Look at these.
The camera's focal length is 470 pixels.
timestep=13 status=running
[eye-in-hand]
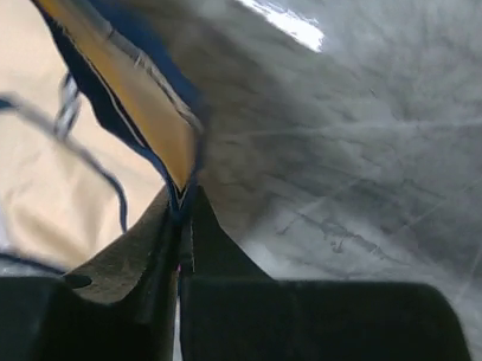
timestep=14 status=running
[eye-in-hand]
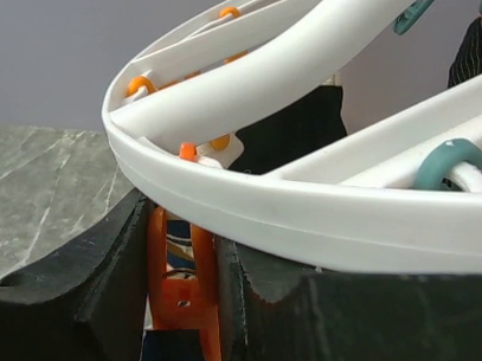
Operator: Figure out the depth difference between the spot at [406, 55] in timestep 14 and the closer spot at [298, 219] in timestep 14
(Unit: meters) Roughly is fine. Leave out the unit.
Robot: 0.48
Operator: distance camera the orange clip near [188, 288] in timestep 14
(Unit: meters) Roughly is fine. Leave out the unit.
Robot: 0.13
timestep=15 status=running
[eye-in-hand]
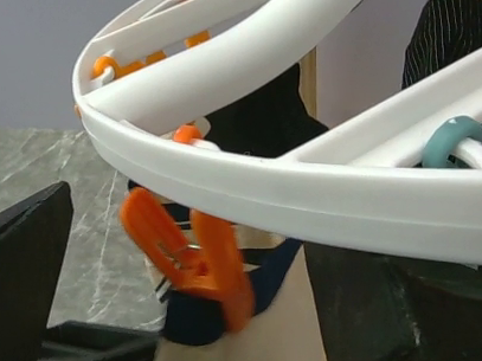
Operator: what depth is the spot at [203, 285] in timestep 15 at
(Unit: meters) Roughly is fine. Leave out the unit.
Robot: 0.14
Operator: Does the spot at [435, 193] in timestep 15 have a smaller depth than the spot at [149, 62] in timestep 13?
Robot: Yes.
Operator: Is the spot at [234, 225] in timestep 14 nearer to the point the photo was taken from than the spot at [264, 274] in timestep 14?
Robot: No.
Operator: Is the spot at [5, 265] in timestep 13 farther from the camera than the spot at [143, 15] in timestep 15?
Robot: Yes.
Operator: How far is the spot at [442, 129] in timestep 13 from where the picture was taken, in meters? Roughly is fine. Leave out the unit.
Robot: 0.14
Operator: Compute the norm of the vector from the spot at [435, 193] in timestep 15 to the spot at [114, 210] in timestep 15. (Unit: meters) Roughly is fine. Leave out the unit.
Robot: 0.67
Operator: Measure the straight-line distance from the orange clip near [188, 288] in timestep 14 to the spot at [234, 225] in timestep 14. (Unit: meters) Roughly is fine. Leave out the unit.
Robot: 0.04
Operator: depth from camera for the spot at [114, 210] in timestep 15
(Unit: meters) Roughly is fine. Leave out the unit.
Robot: 0.71
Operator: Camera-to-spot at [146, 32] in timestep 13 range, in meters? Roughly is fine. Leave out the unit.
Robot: 0.16
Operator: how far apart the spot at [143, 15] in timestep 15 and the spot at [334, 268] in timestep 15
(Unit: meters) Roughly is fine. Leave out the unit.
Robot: 0.15
